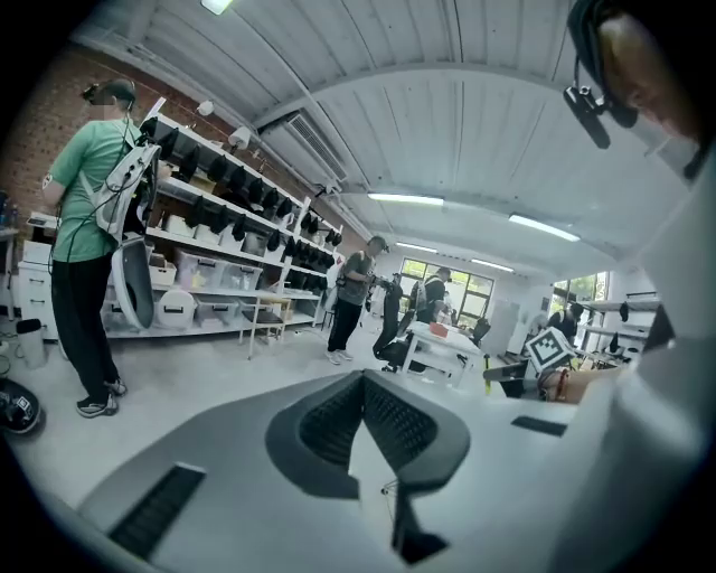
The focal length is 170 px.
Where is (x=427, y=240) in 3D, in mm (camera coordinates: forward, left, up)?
(4186, -1853, 1268)

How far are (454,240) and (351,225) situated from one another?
274.8cm

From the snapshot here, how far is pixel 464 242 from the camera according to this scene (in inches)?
149.96

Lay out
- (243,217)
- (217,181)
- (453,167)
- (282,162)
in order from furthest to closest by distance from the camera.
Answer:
1. (282,162)
2. (453,167)
3. (243,217)
4. (217,181)

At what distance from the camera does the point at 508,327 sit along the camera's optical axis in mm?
4232

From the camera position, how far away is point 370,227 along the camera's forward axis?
190.51 inches

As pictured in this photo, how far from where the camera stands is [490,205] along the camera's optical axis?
2088 millimetres

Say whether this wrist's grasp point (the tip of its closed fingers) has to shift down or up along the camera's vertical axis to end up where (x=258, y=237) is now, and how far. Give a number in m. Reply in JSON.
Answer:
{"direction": "up", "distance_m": 0.654}

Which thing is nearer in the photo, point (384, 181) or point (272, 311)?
point (272, 311)

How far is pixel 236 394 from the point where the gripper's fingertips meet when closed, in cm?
149.8

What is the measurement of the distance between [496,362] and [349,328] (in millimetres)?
4305

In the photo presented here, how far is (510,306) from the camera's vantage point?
425.3 centimetres

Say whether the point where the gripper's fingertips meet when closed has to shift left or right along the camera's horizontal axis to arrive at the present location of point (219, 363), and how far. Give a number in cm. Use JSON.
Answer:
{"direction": "left", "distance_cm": 128.7}

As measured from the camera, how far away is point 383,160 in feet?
7.058

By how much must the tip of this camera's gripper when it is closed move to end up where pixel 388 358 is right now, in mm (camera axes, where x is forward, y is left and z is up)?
(1505, -303, -666)

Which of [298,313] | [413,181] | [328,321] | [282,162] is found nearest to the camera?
[282,162]

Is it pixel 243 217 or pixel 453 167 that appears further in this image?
pixel 453 167

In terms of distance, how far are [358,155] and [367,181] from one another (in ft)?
1.618

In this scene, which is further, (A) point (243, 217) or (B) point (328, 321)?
(B) point (328, 321)

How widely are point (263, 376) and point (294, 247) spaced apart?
1583 millimetres

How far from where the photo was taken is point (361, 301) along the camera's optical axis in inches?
82.76

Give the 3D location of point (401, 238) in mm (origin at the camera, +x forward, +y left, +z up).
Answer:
(4700, -1251, 1421)

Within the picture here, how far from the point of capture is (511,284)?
4298mm

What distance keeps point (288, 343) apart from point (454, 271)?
5048 mm

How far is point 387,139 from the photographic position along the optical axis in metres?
1.712

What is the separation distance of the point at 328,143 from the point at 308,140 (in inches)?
15.51

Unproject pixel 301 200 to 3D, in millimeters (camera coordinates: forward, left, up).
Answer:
(2789, 1029, 1589)
